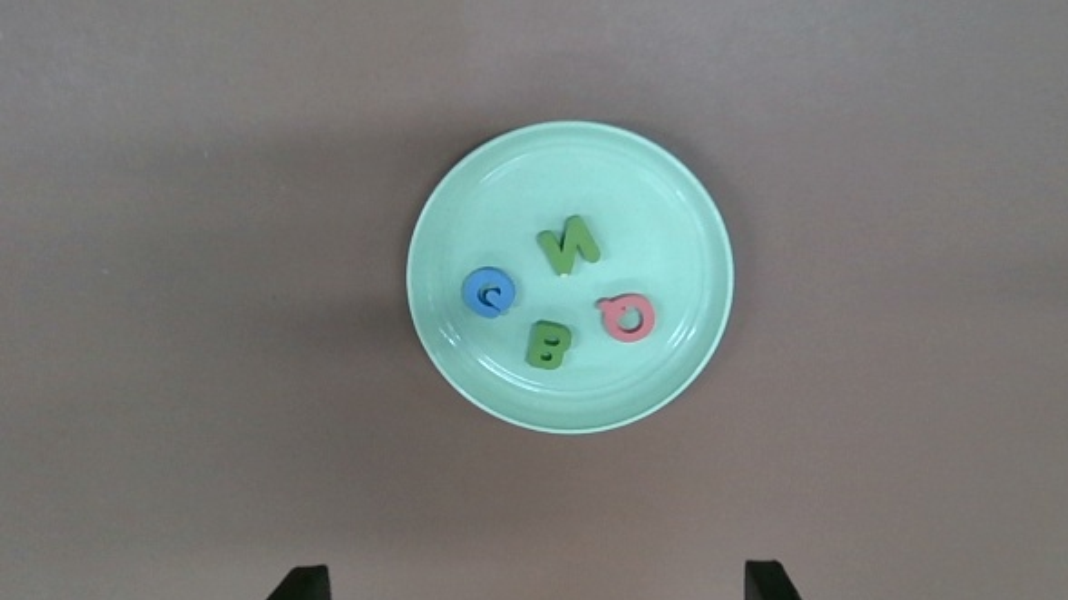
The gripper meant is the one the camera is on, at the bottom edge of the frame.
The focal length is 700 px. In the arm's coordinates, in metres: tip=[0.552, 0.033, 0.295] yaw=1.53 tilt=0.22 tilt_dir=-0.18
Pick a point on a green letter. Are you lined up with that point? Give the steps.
Green letter: pixel (577, 240)
Going straight down, the gripper lands at: (575, 262)
Offset right in the picture ≈ 0.000 m
Offset up in the picture ≈ 0.014 m
Picture right, in the arm's axes = (cos(yaw), sin(yaw)) = (cos(1.53), sin(1.53)) = (0.041, 0.999)
Picture up, in the arm's axes = (-sin(yaw), cos(yaw)) = (-0.999, 0.041)
Move = offset right × picture right + offset up × picture up = 0.000 × (0.041, 0.999) + 0.014 × (-0.999, 0.041) = (-0.014, 0.001) m
Target = tip + move = (0.552, 0.033) + (-0.014, 0.001) = (0.538, 0.034) m
Distance to move = √((-0.014)² + 0.001²) = 0.014 m
Lined up (within 0.02 m)? 0.014 < 0.02, so yes
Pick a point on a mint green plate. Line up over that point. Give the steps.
Mint green plate: pixel (650, 216)
Going straight down, the gripper lands at: (575, 262)
Offset right in the picture ≈ 0.046 m
Offset up in the picture ≈ 0.028 m
Picture right, in the arm's axes = (cos(yaw), sin(yaw)) = (cos(1.53), sin(1.53)) = (0.041, 0.999)
Picture up, in the arm's axes = (-sin(yaw), cos(yaw)) = (-0.999, 0.041)
Move = offset right × picture right + offset up × picture up = 0.046 × (0.041, 0.999) + 0.028 × (-0.999, 0.041) = (-0.026, 0.047) m
Target = tip + move = (0.552, 0.033) + (-0.026, 0.047) = (0.526, 0.080) m
Distance to move = √((-0.026)² + 0.047²) = 0.054 m
Lined up before moving (within 0.02 m)? 0.054 ≥ 0.02, so no
